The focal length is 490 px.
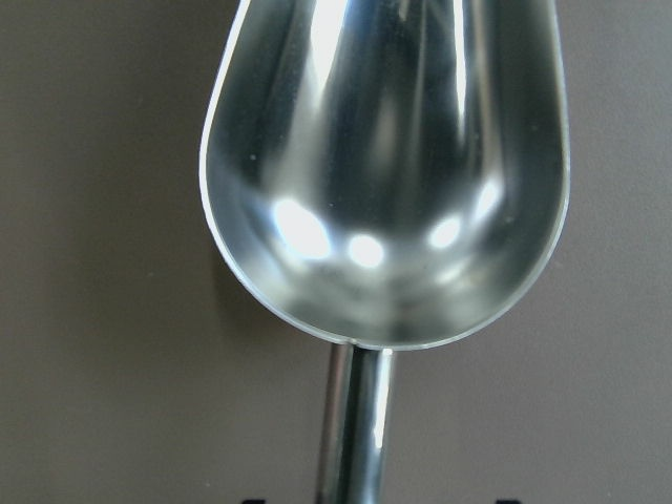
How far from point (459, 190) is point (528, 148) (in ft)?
0.07

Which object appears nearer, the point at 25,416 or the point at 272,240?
the point at 272,240

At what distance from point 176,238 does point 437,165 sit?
93 millimetres

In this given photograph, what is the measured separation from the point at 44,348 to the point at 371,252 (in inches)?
4.96

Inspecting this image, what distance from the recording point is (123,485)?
0.18 m

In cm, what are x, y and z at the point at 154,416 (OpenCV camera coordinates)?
(-6.7, 6.1, 17.7)

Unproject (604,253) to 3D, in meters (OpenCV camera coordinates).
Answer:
(0.096, 0.001, 0.174)

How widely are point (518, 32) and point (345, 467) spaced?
127 millimetres

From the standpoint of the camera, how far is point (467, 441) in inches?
7.14

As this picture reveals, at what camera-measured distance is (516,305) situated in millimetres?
176

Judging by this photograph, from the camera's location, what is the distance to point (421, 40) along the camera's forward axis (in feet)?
0.43

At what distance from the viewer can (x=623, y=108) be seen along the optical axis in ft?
0.55

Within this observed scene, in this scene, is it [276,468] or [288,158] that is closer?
[288,158]

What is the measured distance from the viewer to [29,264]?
169mm

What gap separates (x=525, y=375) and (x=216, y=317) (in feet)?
0.38

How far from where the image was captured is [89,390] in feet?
0.57

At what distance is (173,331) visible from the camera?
0.569 ft

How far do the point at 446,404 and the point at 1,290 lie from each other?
6.48 inches

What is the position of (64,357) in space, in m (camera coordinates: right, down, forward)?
(-0.098, 0.038, 0.174)

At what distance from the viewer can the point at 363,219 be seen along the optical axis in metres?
0.14

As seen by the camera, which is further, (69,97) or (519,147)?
(69,97)
